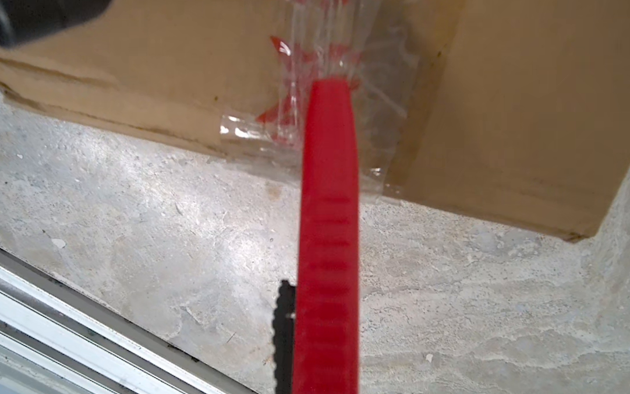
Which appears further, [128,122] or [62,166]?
[62,166]

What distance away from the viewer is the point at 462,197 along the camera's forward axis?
0.415ft

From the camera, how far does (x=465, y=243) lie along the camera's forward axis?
269 millimetres

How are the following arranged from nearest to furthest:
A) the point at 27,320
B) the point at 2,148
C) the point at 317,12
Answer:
the point at 317,12
the point at 2,148
the point at 27,320

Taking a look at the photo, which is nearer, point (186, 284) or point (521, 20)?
point (521, 20)

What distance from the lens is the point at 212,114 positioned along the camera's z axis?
117 mm

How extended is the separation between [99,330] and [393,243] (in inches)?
8.57

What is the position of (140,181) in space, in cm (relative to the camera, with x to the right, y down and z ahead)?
(-11.2, -0.7, 25.2)

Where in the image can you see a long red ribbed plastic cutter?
(328, 209)

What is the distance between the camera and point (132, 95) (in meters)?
0.12

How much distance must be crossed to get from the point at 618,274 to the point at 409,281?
151mm

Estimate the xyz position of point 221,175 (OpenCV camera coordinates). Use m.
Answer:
(-0.060, -0.011, 0.253)

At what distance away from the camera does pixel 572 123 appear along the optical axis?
0.12 metres

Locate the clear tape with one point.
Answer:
(319,50)

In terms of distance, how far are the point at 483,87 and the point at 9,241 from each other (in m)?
0.29

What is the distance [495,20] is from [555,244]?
0.698ft

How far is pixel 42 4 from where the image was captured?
0.06m

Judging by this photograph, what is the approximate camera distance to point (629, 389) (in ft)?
1.00

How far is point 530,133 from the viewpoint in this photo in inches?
4.80
